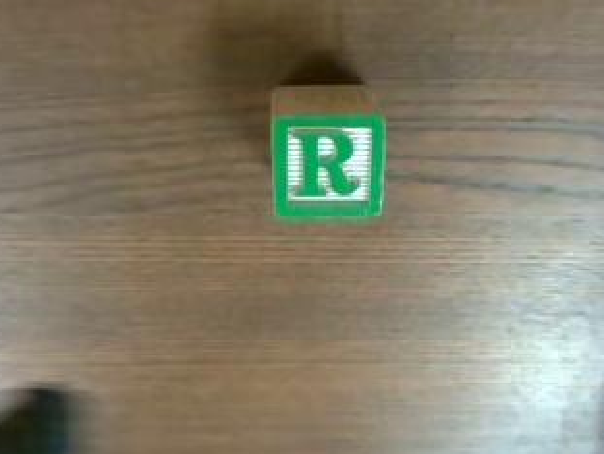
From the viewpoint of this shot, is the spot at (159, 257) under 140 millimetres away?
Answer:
no
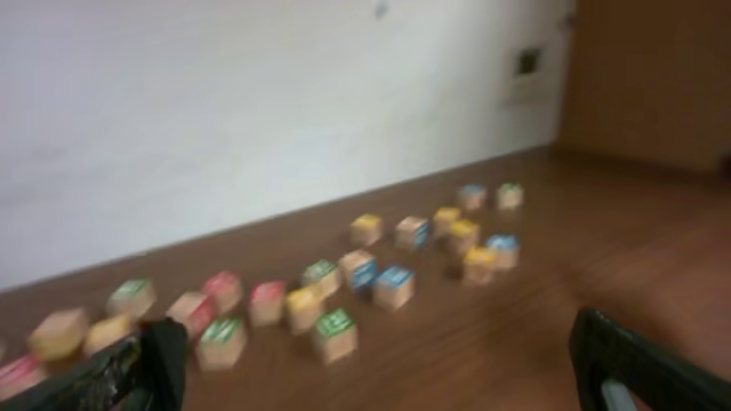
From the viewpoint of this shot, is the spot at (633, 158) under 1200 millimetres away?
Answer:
yes
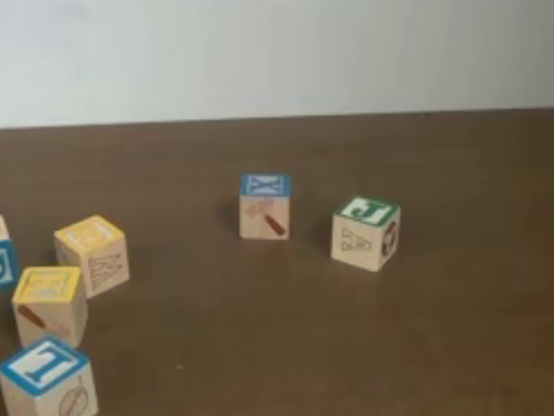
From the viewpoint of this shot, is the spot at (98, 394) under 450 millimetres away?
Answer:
yes
